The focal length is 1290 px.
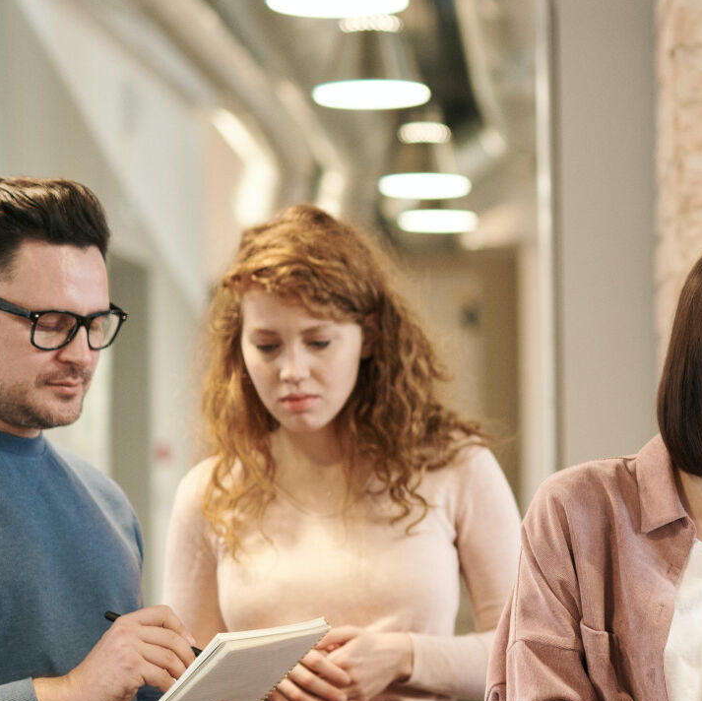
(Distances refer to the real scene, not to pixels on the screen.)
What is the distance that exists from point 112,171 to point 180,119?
5.55 ft

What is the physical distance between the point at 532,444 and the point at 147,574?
13.9 ft

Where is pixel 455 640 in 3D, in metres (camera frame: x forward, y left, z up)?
(2.18, -0.18, -0.49)

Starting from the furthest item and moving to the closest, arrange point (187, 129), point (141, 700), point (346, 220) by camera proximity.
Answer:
point (187, 129) → point (346, 220) → point (141, 700)

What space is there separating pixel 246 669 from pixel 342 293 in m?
0.74

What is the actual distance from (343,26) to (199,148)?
10.8 feet

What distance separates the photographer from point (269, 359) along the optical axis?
2.22 metres

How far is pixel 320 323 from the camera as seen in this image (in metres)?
2.22

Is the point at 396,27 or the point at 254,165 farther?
the point at 254,165

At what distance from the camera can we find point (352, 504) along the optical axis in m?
2.24

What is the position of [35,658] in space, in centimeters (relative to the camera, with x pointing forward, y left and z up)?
(178, 43, -42)

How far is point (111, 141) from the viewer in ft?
21.4

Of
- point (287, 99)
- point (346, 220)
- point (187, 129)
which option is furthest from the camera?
point (187, 129)

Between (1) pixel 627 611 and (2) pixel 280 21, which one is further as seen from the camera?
(2) pixel 280 21

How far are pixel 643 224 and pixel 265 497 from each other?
1.17 m

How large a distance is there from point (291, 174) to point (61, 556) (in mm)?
6407

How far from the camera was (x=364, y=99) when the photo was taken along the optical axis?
14.3ft

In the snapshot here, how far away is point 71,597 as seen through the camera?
6.12 ft

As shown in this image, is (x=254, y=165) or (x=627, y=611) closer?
(x=627, y=611)

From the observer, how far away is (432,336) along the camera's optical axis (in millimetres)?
2484

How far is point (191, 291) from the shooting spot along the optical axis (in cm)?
805

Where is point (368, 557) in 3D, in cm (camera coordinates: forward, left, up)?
(219, -3, -35)

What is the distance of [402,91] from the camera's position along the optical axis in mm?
4297
